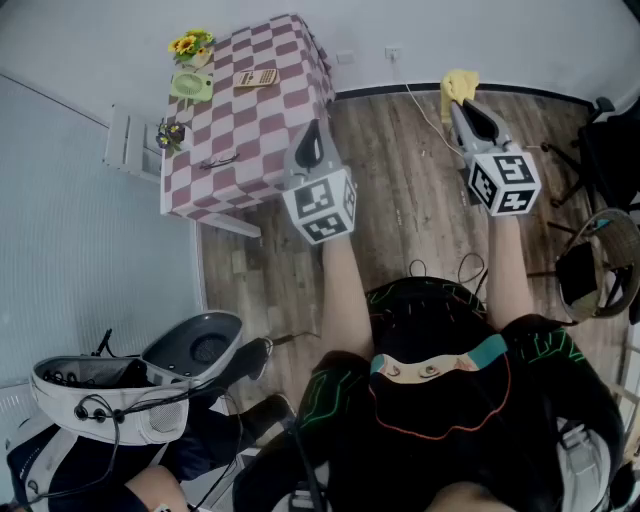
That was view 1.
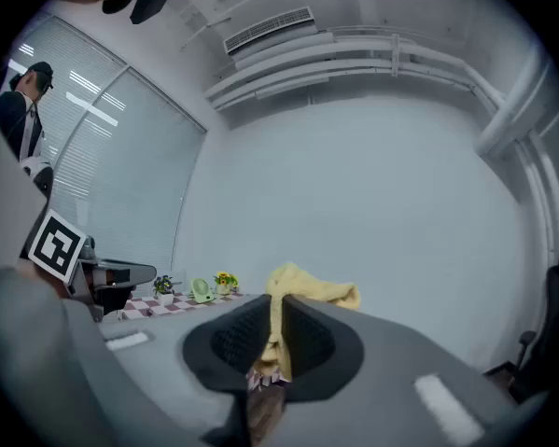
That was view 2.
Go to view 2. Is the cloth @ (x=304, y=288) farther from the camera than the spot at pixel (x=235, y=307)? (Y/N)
Y
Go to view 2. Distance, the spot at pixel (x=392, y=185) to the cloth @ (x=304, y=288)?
Straight line: 1.102 meters.
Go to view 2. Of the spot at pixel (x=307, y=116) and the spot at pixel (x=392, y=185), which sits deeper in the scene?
The spot at pixel (x=307, y=116) is the more distant one.
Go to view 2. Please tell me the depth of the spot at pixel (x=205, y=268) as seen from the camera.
Around 1.224 meters.
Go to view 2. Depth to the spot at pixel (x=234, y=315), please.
The depth is 0.070 meters.
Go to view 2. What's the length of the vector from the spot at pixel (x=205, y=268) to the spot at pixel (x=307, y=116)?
Roughly 1.852 meters.
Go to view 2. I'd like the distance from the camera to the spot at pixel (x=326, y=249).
I'd estimate 0.897 meters.
